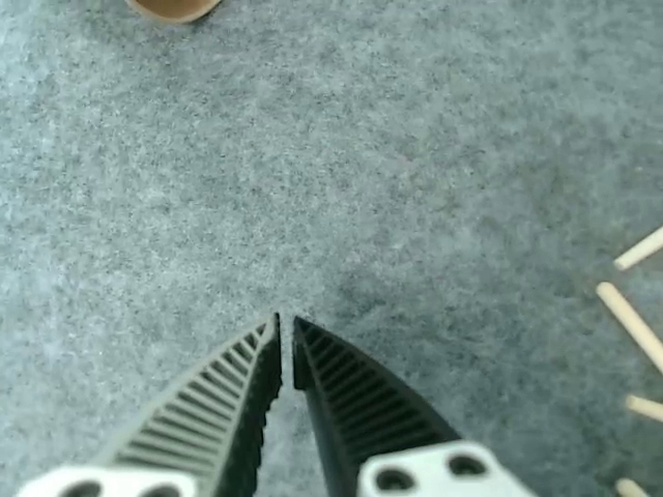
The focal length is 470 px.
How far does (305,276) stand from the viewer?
0.172 metres

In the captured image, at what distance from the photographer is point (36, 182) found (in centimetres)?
18.8

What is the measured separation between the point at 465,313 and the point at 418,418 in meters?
0.084

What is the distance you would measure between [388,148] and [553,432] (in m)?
0.114

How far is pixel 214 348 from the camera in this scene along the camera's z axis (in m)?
0.169

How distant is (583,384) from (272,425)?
10.6 cm

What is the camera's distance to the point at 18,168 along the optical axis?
189mm

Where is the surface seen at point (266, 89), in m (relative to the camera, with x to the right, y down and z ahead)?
(-0.025, -0.064, 0.187)

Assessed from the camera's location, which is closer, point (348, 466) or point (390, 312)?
point (348, 466)

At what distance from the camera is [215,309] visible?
17.2 cm

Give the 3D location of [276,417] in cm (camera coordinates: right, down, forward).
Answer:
(-1.9, 5.9, 16.4)

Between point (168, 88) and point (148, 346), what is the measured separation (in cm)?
10.2

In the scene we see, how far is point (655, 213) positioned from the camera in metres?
0.166

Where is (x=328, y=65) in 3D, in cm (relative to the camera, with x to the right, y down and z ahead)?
(0.0, -7.3, 18.7)

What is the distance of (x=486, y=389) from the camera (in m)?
0.159

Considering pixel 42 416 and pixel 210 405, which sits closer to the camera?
pixel 210 405

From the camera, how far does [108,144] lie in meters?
0.188

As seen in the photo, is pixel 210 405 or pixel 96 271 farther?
pixel 96 271

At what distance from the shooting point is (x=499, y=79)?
0.180 m

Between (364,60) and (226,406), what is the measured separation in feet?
0.476

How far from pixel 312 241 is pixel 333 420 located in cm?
9.2
